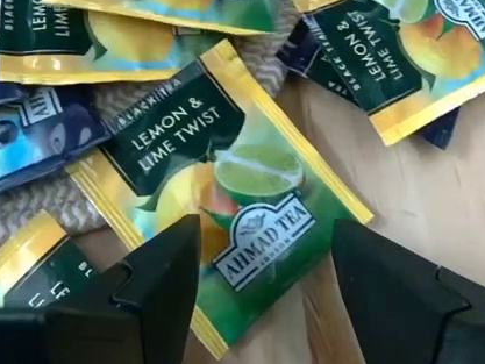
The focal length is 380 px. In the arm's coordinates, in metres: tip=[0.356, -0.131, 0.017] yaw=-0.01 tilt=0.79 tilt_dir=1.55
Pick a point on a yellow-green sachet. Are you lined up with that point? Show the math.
Yellow-green sachet: pixel (213, 185)
Spot straight below the gripper: (273, 242)
Offset right in the picture ~ -0.018 m
Offset up in the picture ~ 0.018 m
Picture right, in the arm's axes = (cos(yaw), sin(yaw)) = (cos(-0.01), sin(-0.01)) = (1.000, -0.010)
Picture up, in the arm's axes = (-sin(yaw), cos(yaw)) = (0.010, 1.000)
Move = offset right * picture right + offset up * picture up = -0.018 * (1.000, -0.010) + 0.018 * (0.010, 1.000) = (-0.018, 0.018) m
New position = tip + move = (0.356, -0.131) + (-0.018, 0.018) = (0.338, -0.113) m
Distance to move = sqrt((-0.018)**2 + 0.018**2) = 0.025 m
Lined up (within 0.02 m)? 0.025 >= 0.02, so no
